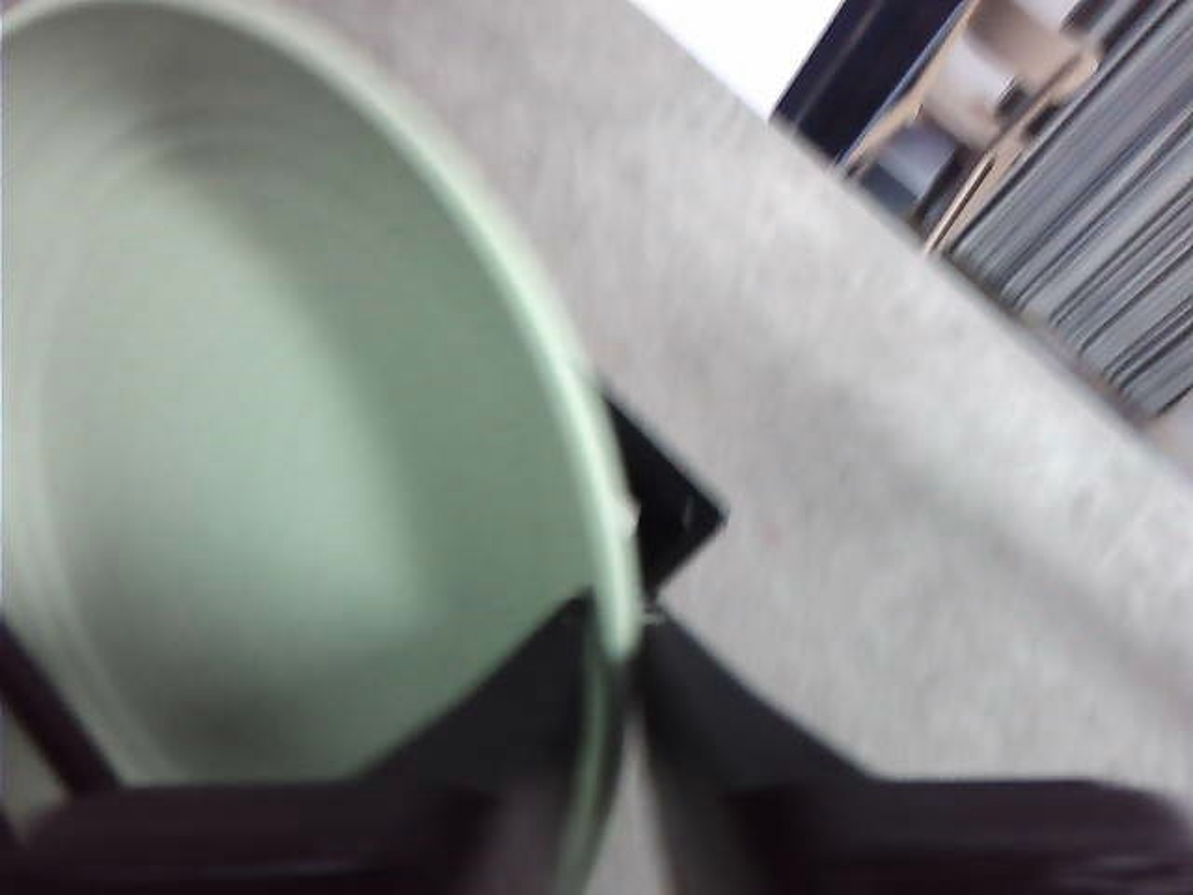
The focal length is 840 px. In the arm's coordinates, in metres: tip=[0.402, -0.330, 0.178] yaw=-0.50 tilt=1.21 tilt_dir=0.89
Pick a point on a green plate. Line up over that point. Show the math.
Green plate: pixel (312, 474)
Going straight down, the gripper lands at: (610, 619)
Offset right in the image ≈ -0.050 m
Offset up in the image ≈ 0.044 m
Image right, in the arm's axes = (cos(yaw), sin(yaw)) = (cos(-0.50), sin(-0.50)) = (0.878, -0.479)
Image up, in the arm's axes = (-sin(yaw), cos(yaw)) = (0.479, 0.878)
Move = offset right × image right + offset up × image up = -0.050 × (0.878, -0.479) + 0.044 × (0.479, 0.878) = (-0.023, 0.063) m
Goal = tip + move = (0.402, -0.330) + (-0.023, 0.063) = (0.379, -0.267) m
Length of the move = √((-0.023)² + 0.063²) = 0.067 m
Lined up before moving (within 0.02 m)? 0.067 ≥ 0.02, so no
